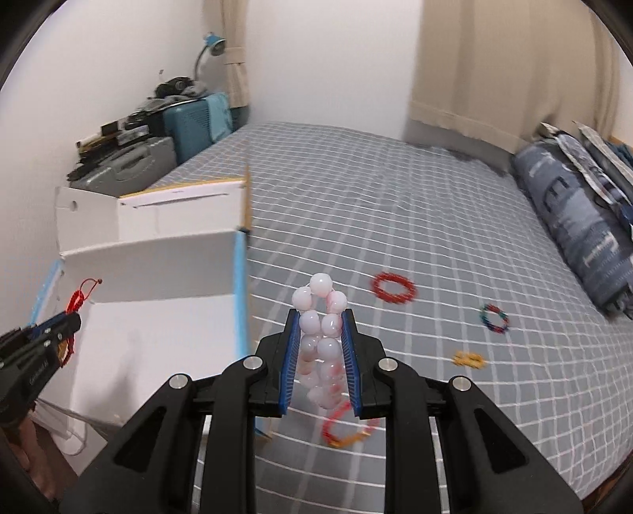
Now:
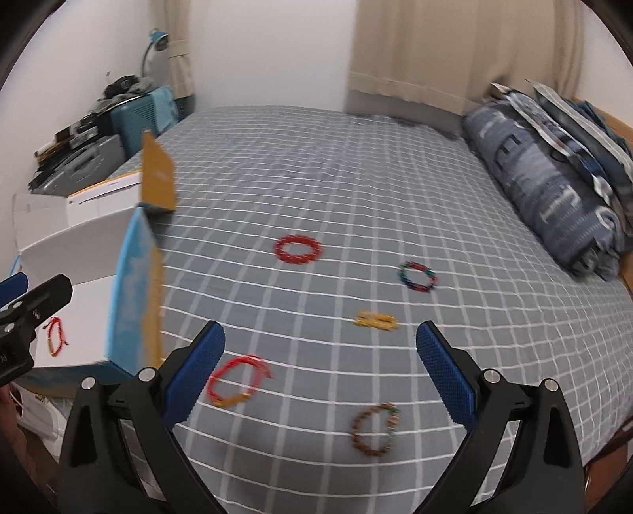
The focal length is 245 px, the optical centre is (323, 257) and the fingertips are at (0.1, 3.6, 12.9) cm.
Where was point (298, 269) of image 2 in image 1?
[398, 309]
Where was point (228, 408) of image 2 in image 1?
[346, 448]
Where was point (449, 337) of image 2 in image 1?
[520, 373]
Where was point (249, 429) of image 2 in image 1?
[368, 467]
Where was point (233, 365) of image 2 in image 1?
[349, 406]
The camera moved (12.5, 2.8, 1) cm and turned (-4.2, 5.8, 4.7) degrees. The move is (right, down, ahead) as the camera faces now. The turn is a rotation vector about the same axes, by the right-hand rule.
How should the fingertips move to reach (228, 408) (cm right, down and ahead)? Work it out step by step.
Same point in image 1: (346, 448)
Lens distortion: too large to triangulate
Depth by eye ~ 21.8 cm
Right of the camera ~ -10.5 cm
Down from the camera ~ 16.8 cm
Offset = (right, down, depth) - fingertips = (-10.5, 16.8, 21.8) - (0.1, 3.6, 12.9) = (-10.6, 13.2, 8.9) cm
Between the fingers? no
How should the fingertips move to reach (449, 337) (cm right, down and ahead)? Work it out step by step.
Same point in image 1: (520, 373)
Lens distortion: too large to triangulate
Depth by eye ~ 29.9 cm
Right of the camera ~ 17.9 cm
Down from the camera ~ 11.3 cm
Offset = (right, down, depth) - fingertips = (17.9, 11.3, 29.9) - (0.1, 3.6, 12.9) = (17.8, 7.7, 17.0) cm
Between the fingers? no
